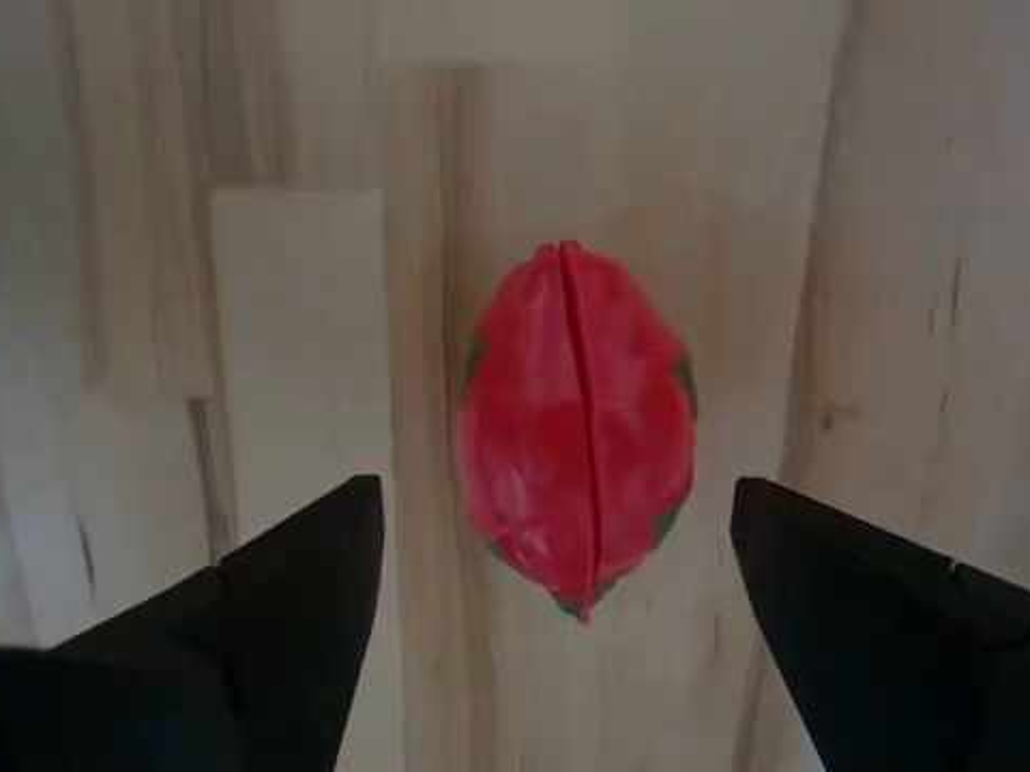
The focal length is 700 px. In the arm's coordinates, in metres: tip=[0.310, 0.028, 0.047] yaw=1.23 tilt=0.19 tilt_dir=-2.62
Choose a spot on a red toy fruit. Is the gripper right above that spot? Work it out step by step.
Red toy fruit: pixel (576, 425)
Where the gripper would land: (562, 496)
Offset right in the image ≈ 0.002 m
Offset up in the image ≈ 0.011 m
Image right, in the arm's axes = (cos(yaw), sin(yaw)) = (cos(1.23), sin(1.23)) = (0.334, 0.942)
Image up, in the arm's axes = (-sin(yaw), cos(yaw)) = (-0.942, 0.334)
Move = offset right × image right + offset up × image up = 0.002 × (0.334, 0.942) + 0.011 × (-0.942, 0.334) = (-0.010, 0.006) m
New position = tip + move = (0.310, 0.028) + (-0.010, 0.006) = (0.300, 0.034) m
Length of the move = √((-0.010)² + 0.006²) = 0.012 m
Lined up (within 0.02 m)? 0.012 < 0.02, so yes
